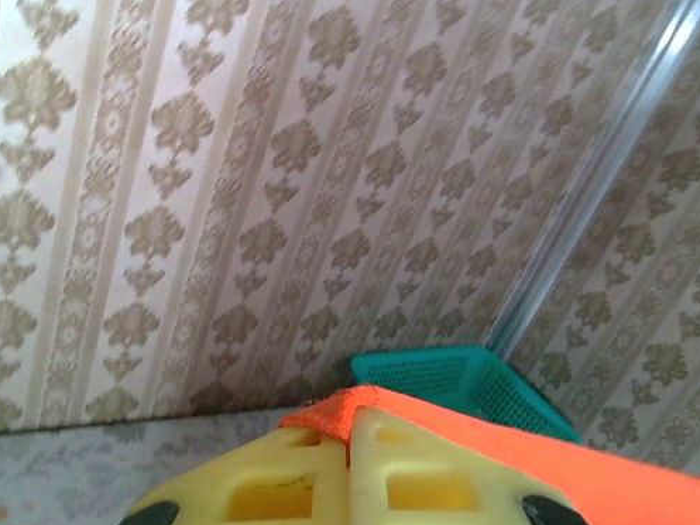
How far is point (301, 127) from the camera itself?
0.650 m

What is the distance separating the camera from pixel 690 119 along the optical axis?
2.766 feet

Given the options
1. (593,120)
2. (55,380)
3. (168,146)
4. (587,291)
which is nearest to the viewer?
(168,146)

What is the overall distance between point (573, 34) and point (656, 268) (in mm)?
389

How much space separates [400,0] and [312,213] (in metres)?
0.283

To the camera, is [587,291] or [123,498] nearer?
[123,498]

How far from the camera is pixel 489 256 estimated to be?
3.160 feet

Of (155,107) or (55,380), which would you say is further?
(55,380)

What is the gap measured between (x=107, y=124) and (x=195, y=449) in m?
0.454

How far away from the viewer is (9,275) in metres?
0.578

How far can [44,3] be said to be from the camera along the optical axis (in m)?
0.460

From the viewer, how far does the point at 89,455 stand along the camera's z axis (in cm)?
69.2

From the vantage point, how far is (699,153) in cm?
83.3

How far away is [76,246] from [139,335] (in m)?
0.155

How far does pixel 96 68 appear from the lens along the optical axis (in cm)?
50.9

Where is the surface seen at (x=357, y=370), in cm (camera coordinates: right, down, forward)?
(1.2, 17.2, 88.9)

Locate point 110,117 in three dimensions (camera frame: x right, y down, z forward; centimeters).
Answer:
(-24.1, -14.5, 54.0)

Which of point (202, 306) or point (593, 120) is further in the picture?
point (593, 120)

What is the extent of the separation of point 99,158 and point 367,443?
561 millimetres

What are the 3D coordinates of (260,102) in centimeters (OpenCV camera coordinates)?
(-10.1, -18.0, 60.8)

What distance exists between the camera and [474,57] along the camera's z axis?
71.6 cm

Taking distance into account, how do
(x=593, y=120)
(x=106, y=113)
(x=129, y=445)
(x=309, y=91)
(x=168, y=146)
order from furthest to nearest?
(x=593, y=120) > (x=129, y=445) > (x=309, y=91) > (x=168, y=146) > (x=106, y=113)

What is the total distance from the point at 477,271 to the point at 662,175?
1.084 ft
